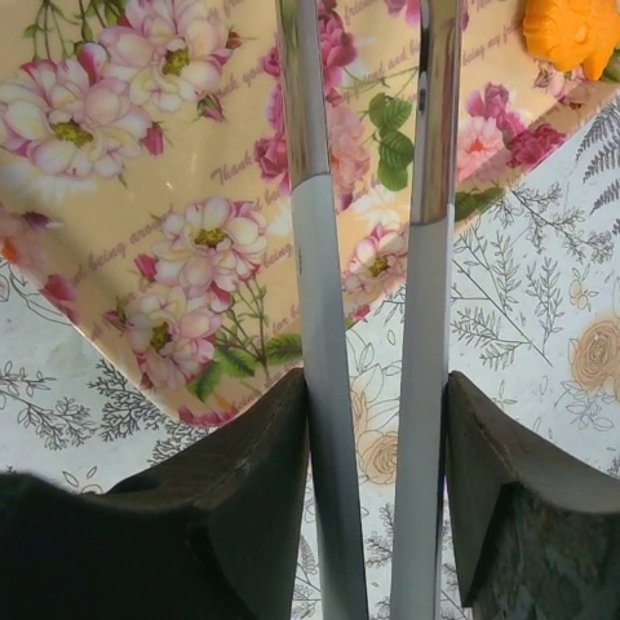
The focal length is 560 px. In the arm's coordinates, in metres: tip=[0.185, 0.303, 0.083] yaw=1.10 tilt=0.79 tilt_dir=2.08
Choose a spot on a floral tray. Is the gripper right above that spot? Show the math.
Floral tray: pixel (79, 113)
Going straight down, the gripper lands at: (376, 384)
Gap right in the picture ≈ -0.061 m
Gap up in the picture ≈ 0.073 m
Picture right, in the arm's axes = (cos(yaw), sin(yaw)) = (cos(1.10), sin(1.10)) = (0.454, 0.891)
Picture up, in the arm's axes = (-sin(yaw), cos(yaw)) = (-0.891, 0.454)
Move = gap right · picture right + gap up · picture up = -0.061 · (0.454, 0.891) + 0.073 · (-0.891, 0.454) = (-0.093, -0.021) m
New position = tip + move = (0.185, 0.303) + (-0.093, -0.021) = (0.092, 0.282) m
Distance to move = √((-0.093)² + (-0.021)²) = 0.095 m
Lined up (within 0.02 m)? 0.095 ≥ 0.02, so no
